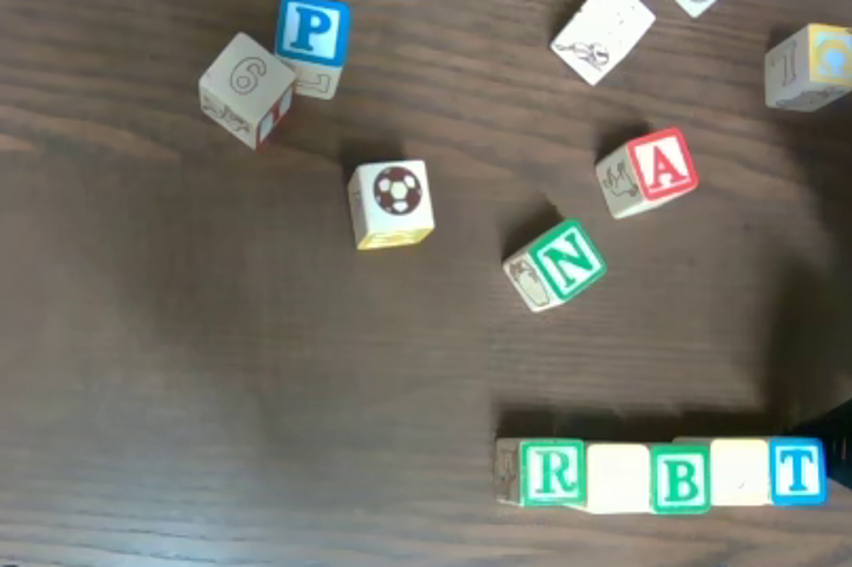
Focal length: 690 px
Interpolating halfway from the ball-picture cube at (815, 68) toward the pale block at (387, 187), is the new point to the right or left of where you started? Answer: left
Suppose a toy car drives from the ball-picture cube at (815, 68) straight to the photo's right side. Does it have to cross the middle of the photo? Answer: no
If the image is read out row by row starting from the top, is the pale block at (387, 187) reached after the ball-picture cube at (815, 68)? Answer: yes
